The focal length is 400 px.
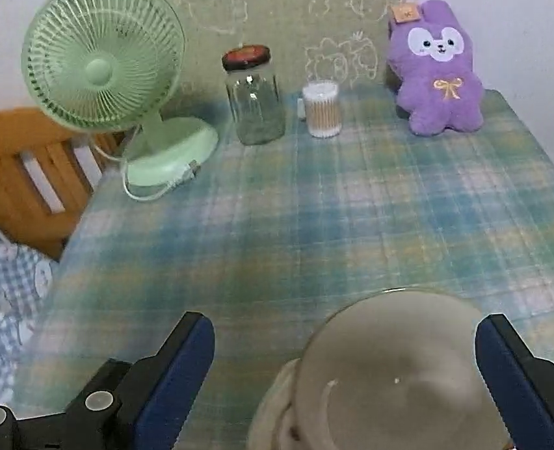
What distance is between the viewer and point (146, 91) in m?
0.46

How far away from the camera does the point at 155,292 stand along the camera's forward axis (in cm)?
44.2

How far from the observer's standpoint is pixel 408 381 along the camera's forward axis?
0.716 feet

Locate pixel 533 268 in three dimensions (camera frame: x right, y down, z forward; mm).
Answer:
(270, 49, 362)

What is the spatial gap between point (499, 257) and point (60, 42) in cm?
56.4

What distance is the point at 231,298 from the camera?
417 millimetres

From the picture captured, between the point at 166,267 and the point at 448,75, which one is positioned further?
the point at 448,75

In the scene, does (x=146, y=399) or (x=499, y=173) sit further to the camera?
(x=499, y=173)

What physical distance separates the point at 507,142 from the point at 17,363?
918mm

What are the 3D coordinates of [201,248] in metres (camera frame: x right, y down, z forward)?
(-0.091, 0.028, 0.479)

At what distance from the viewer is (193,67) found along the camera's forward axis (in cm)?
66.7

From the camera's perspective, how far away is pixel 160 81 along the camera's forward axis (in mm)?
468

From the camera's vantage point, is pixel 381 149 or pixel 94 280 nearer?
pixel 94 280

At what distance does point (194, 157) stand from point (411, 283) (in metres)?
0.38

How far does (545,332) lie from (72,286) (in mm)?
546

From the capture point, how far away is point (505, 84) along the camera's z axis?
2.095 feet

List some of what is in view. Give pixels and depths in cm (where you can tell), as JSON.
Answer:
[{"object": "wooden chair", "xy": [2, 171], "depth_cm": 80.3}, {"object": "glass jar", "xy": [254, 106]}, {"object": "plaid-clothed table", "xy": [347, 216], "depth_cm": 47.2}, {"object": "green desk fan", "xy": [106, 73], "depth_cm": 42.1}, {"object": "purple plush rabbit", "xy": [438, 73], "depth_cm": 51.8}]

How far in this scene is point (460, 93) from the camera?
519 millimetres
